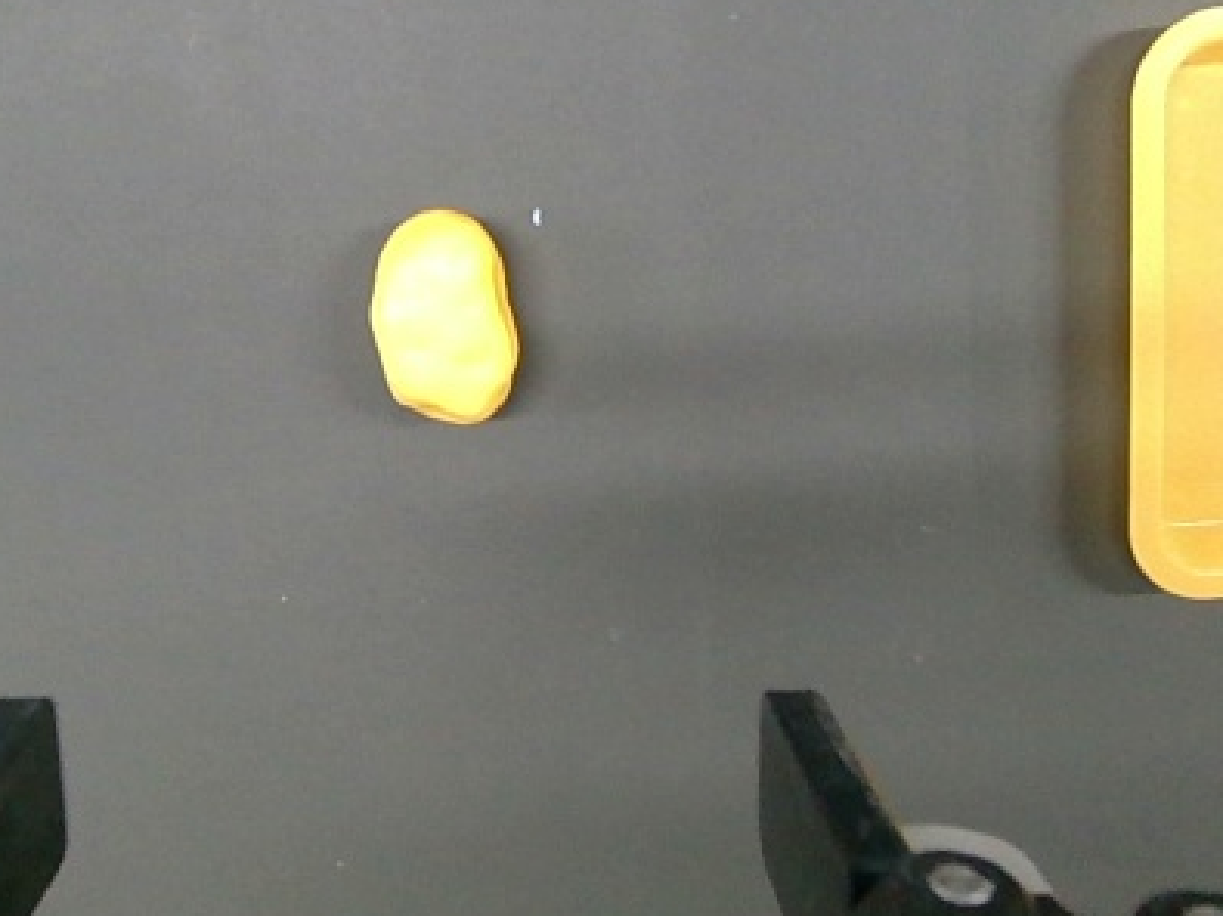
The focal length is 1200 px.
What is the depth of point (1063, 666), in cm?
58.1
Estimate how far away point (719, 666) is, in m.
0.583
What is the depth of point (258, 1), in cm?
52.9
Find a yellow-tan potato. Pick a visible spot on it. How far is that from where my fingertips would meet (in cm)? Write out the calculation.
Where the fingertips would meet: pixel (414, 773), depth ≈ 16.4 cm
Yellow-tan potato: pixel (444, 317), depth ≈ 51.3 cm
Forward = object depth - fingertip depth = 51.3 - 16.4 = 34.9 cm
Right of the fingertips ≈ -0.9 cm
Down from the fingertips ≈ -6.3 cm
Straight-line distance = sqrt(forward^2 + right^2 + down^2) = sqrt(34.9^2 + (-0.9)^2 + (-6.3)^2) = 35.5 cm
